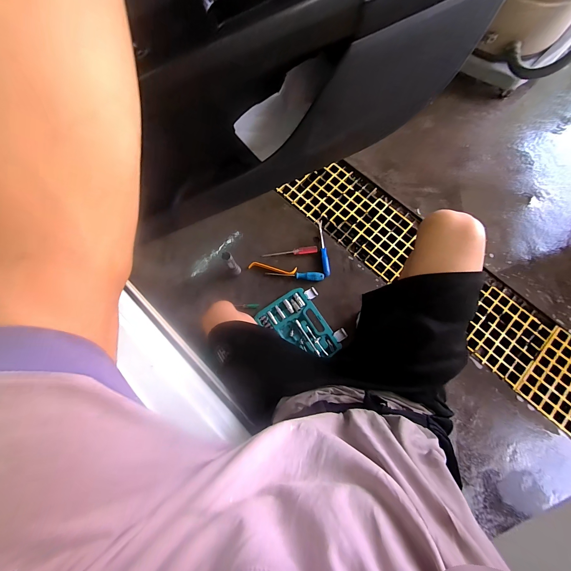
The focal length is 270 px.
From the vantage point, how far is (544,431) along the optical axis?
0.81 meters

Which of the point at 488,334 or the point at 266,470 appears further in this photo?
the point at 488,334

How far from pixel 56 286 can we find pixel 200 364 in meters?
0.57

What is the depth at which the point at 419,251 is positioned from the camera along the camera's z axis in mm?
488

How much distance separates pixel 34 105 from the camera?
11.2 cm

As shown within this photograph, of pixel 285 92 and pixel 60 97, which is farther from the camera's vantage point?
pixel 285 92

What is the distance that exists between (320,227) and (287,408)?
2.213ft

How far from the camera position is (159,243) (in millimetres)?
917

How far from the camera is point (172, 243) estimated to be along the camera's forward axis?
934 millimetres

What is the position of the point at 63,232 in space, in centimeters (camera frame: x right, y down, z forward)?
(-11.0, -2.6, 13.3)

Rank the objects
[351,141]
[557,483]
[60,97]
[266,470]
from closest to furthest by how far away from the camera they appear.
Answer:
[60,97], [266,470], [351,141], [557,483]

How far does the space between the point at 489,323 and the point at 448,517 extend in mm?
901

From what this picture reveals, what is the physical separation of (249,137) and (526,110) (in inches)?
48.28

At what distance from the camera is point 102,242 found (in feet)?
0.49

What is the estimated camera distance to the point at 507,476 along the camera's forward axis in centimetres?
79.1

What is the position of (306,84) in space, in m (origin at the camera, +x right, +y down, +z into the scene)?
(0.039, -0.363, 0.486)

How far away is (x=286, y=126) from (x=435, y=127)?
87.1cm

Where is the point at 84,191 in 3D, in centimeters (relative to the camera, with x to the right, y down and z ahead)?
(-10.1, -4.7, 13.4)

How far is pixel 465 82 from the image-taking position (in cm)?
106.2

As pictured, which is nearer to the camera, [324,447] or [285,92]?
[324,447]

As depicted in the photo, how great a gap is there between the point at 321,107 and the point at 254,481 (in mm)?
493

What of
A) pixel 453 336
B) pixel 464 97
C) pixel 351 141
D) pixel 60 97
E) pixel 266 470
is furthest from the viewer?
pixel 464 97

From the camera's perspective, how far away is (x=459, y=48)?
16.90 inches
